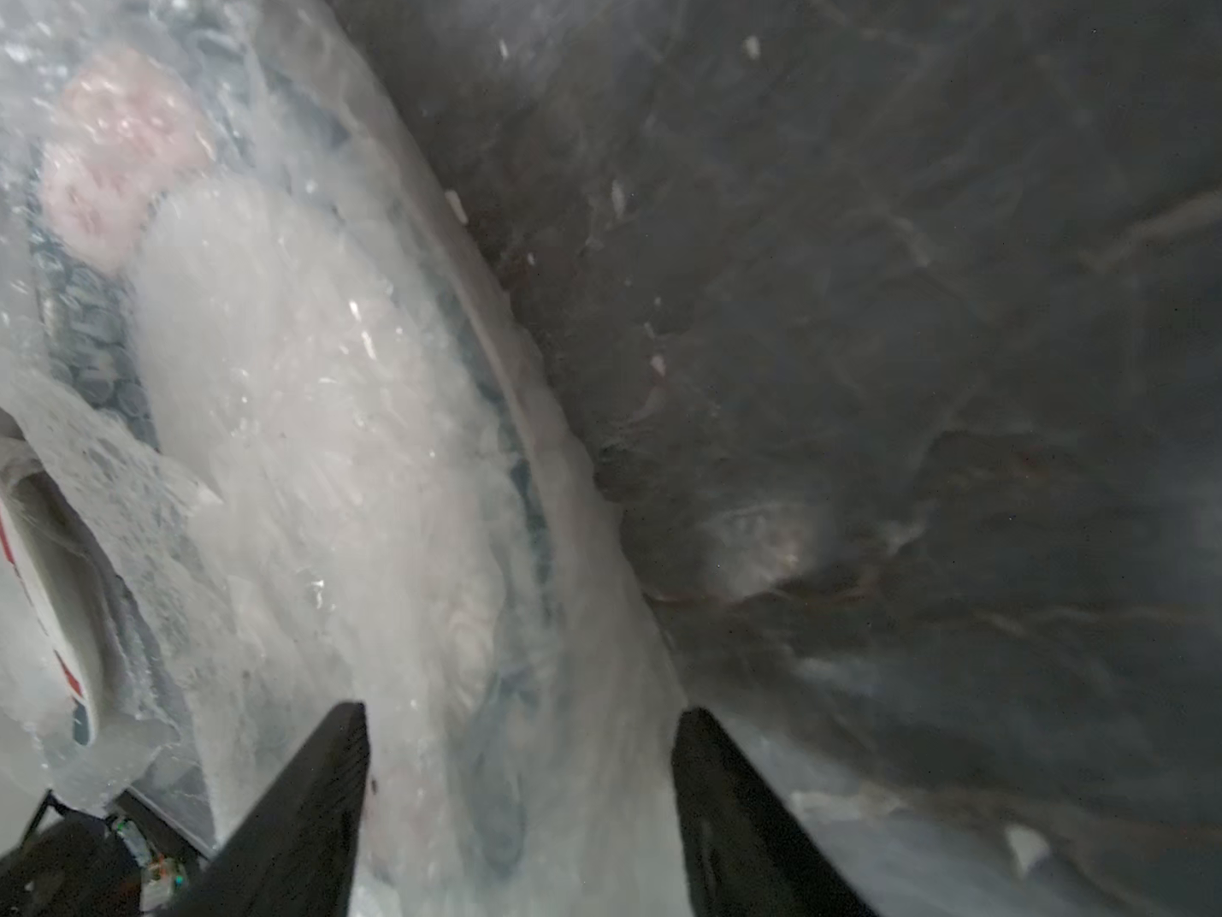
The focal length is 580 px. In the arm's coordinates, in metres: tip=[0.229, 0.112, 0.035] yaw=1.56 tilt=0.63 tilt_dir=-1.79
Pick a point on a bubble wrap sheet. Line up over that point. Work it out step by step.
Bubble wrap sheet: at (92, 192)
Spot straight below the gripper: (609, 645)
Error right in the image: about -0.113 m
Error up in the image: about 0.078 m
Image right, in the arm's axes = (cos(yaw), sin(yaw)) = (cos(1.56), sin(1.56)) = (0.011, 1.000)
Image up, in the arm's axes = (-sin(yaw), cos(yaw)) = (-1.000, 0.011)
Move = error right * image right + error up * image up = -0.113 * (0.011, 1.000) + 0.078 * (-1.000, 0.011) = (-0.079, -0.112) m
New position = tip + move = (0.229, 0.112) + (-0.079, -0.112) = (0.150, 0.000) m
Length of the move = sqrt((-0.079)^2 + (-0.112)^2) = 0.137 m
Lined up before the move (within 0.02 m)? 0.137 >= 0.02, so no
